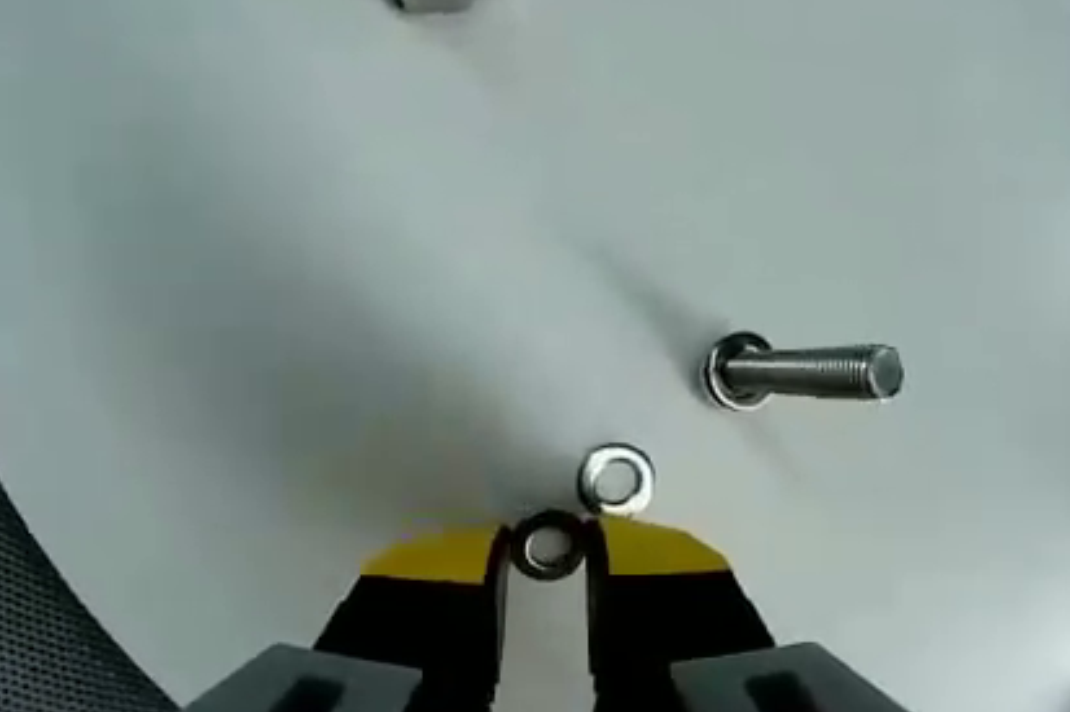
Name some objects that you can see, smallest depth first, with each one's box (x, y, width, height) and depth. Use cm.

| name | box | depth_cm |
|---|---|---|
| silver metal bolt | [702, 331, 202, 81] | 11.4 |
| metal washer | [508, 510, 78, 73] | 12.0 |
| metal washer | [702, 331, 70, 81] | 12.4 |
| metal washer | [578, 443, 77, 75] | 12.4 |

